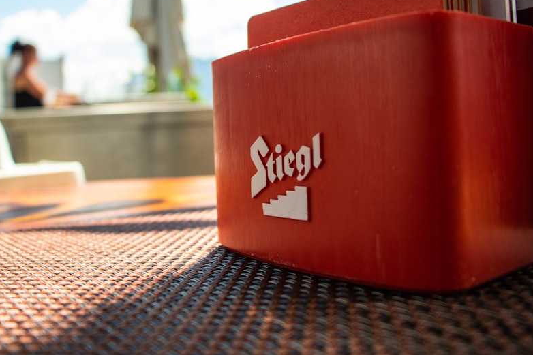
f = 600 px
### Determine the physical width of the stiegl logo at (283, 170).
28mm

